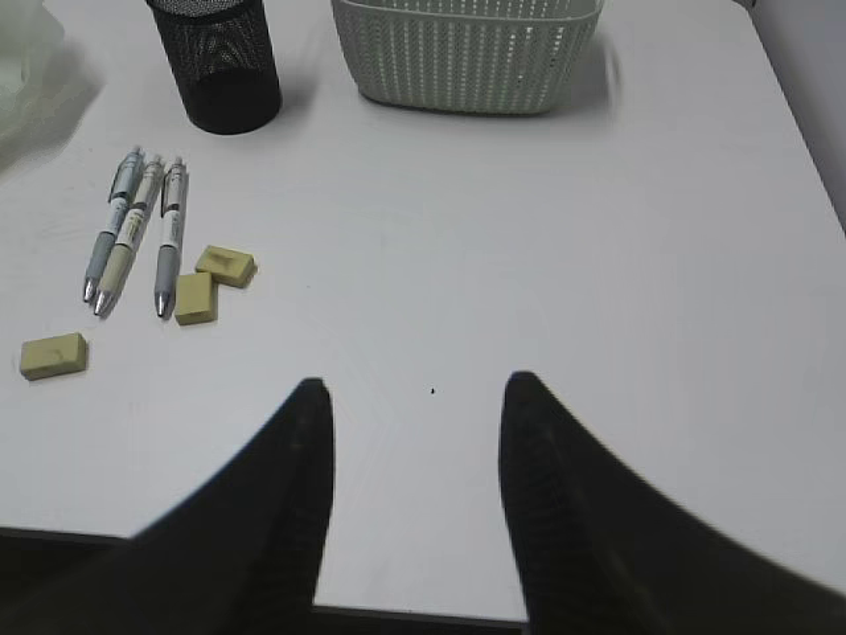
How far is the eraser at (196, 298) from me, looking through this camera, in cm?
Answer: It's 38.2 centimeters away.
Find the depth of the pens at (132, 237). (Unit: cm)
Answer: About 42.2 centimeters.
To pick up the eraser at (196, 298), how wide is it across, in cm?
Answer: I'd put it at 2.2 centimeters.
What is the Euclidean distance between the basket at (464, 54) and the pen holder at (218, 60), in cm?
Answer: My estimate is 16.9 centimeters.
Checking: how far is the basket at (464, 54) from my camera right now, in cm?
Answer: Approximately 45.2 centimeters.
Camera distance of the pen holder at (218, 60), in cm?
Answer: I'd say 44.9 centimeters.
